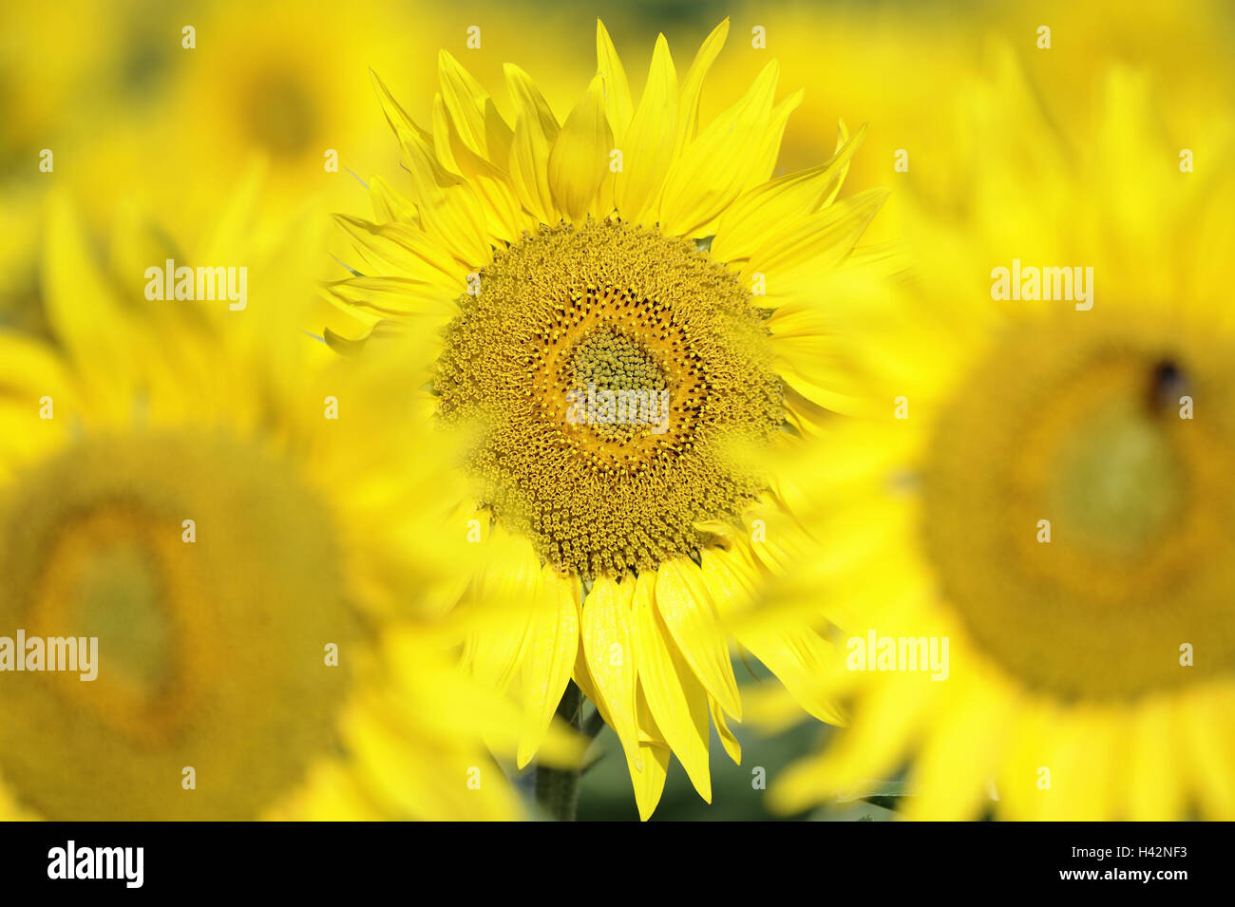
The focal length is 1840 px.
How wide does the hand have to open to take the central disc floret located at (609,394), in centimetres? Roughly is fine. ~9 centimetres
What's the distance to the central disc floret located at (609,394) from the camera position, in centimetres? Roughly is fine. ~49 centimetres
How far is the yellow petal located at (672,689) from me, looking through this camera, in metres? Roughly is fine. ~0.48 metres
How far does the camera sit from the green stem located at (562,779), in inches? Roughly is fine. ~19 inches
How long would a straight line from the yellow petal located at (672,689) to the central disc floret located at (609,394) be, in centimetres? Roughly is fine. ~8 centimetres
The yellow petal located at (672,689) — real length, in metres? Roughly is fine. ~0.06 metres
